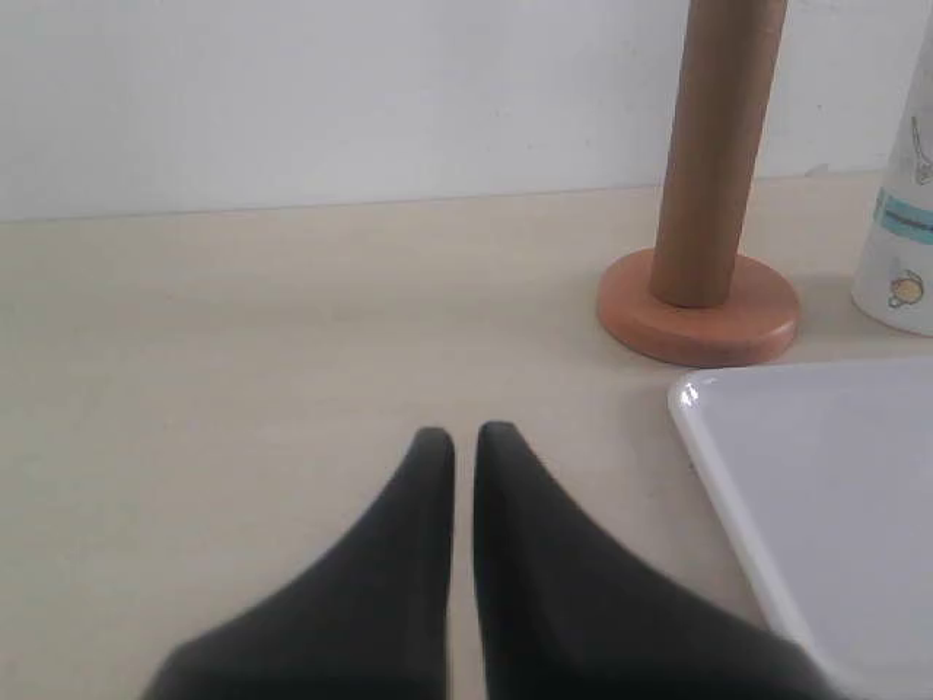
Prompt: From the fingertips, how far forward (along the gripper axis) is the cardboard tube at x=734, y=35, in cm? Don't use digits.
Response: Thirty-one centimetres.

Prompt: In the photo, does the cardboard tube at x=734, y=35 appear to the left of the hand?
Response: No.

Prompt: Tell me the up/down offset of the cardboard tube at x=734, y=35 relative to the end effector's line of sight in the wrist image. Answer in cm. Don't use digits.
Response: Eight centimetres up.

